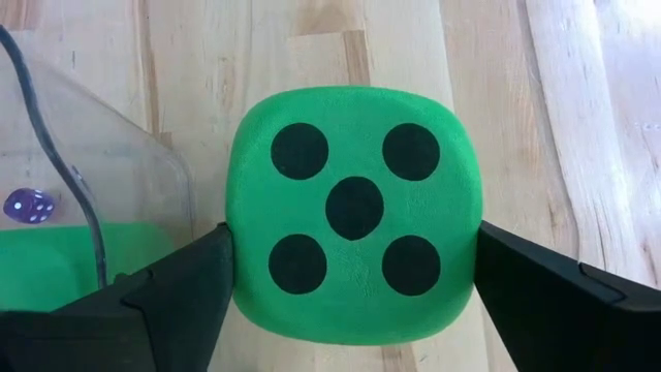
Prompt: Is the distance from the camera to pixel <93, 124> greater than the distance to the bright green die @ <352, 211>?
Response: yes

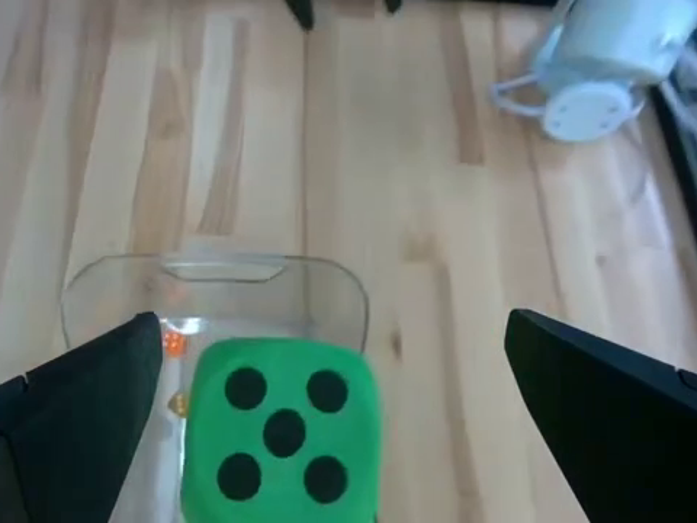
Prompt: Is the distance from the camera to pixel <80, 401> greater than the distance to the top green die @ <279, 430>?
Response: no

